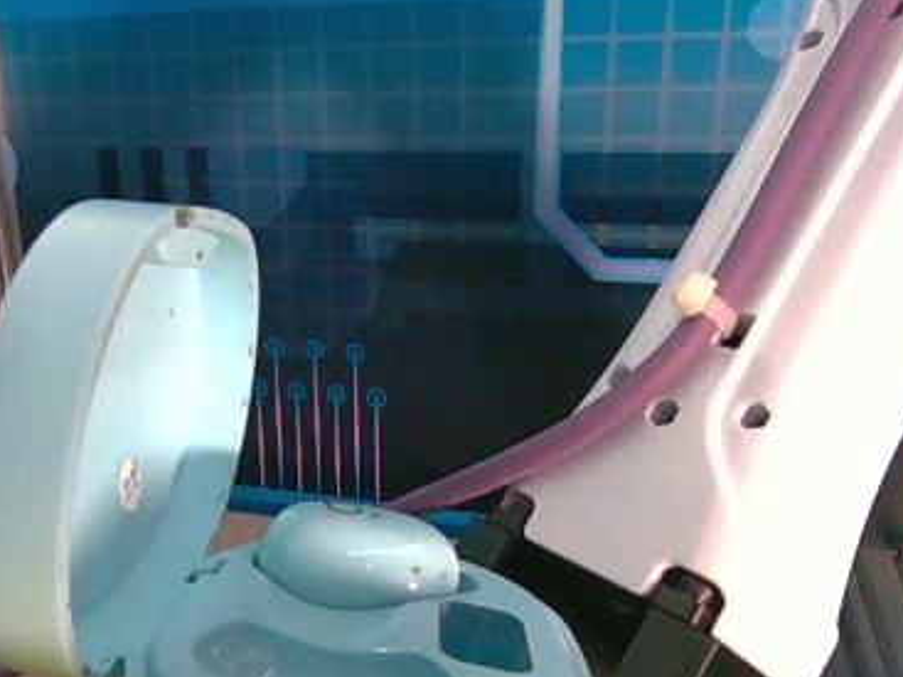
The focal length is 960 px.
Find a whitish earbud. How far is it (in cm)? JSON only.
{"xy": [343, 555], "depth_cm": 8.9}
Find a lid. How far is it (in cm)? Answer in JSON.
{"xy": [47, 510], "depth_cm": 6.2}
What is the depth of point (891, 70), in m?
0.196
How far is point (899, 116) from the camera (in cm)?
19.3
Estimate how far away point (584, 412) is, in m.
0.205
